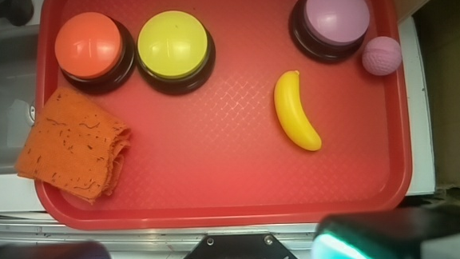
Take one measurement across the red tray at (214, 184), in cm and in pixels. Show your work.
Real span ≈ 41.1 cm
Edge pixels: (36, 98), (406, 98)
Span in the image = 406 - 36 = 370 px
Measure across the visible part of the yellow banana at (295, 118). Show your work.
Real span ≈ 8.3 cm
Edge pixels: (281, 75), (306, 149)
Span in the image = √((306 - 281)² + (149 - 75)²) = 78 px
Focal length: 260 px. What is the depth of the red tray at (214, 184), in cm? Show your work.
Depth = focal length · real span / span in the image = 260 · 41.1 / 370 = 28.9 cm
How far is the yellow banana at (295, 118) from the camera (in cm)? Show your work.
Depth = focal length · real span / span in the image = 260 · 8.3 / 78 = 27.7 cm
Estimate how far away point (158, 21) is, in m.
0.259
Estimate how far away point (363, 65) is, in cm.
28.5
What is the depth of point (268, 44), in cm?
29.5
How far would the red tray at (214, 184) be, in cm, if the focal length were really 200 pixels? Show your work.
Depth = focal length · real span / span in the image = 200 · 41.1 / 370 = 22.2 cm
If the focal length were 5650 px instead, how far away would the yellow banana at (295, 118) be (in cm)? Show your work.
Depth = focal length · real span / span in the image = 5650 · 8.3 / 78 = 601.2 cm
